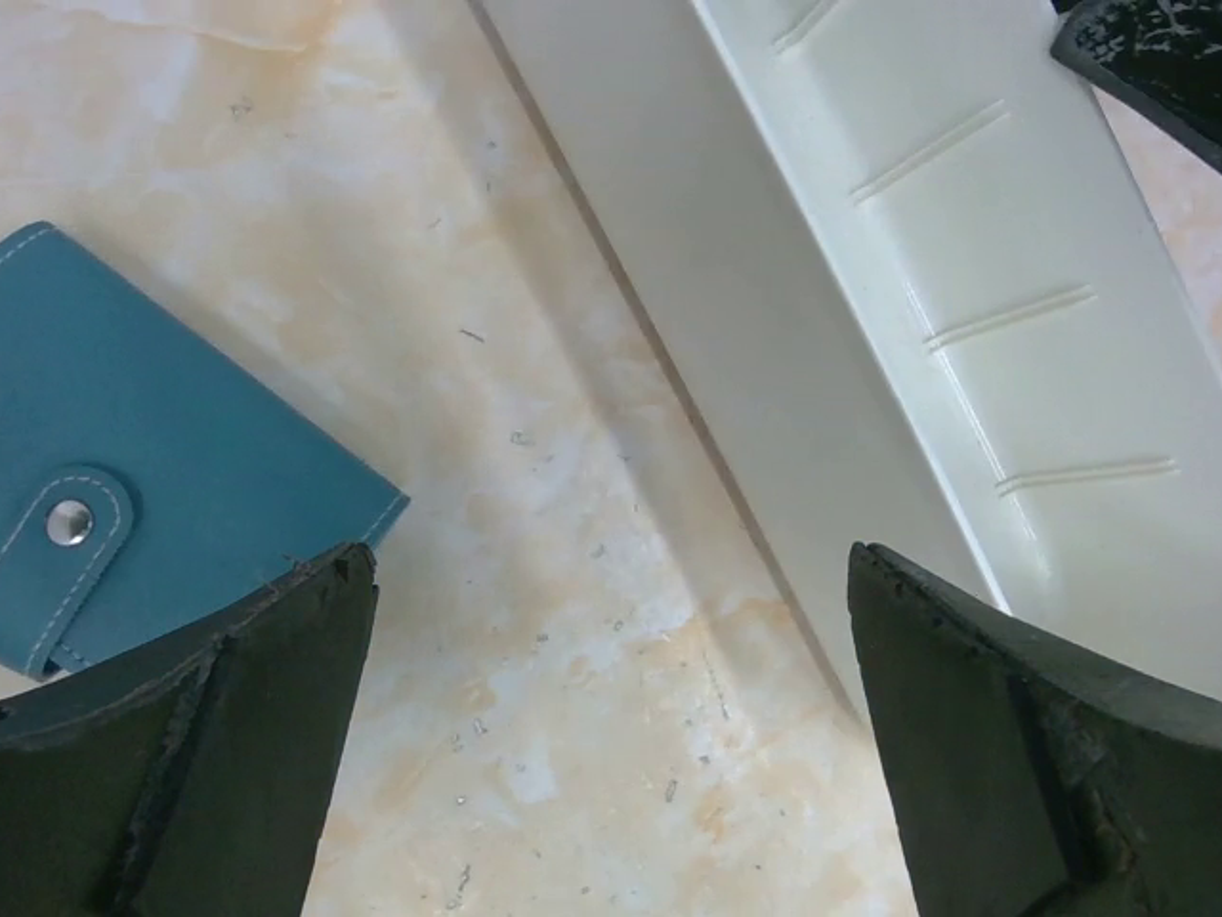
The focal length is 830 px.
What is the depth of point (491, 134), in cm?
23.6
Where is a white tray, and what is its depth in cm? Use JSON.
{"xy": [969, 249], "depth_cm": 24.0}
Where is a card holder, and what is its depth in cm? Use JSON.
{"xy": [33, 447], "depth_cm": 17.5}
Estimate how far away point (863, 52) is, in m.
0.239
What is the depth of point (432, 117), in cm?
23.1
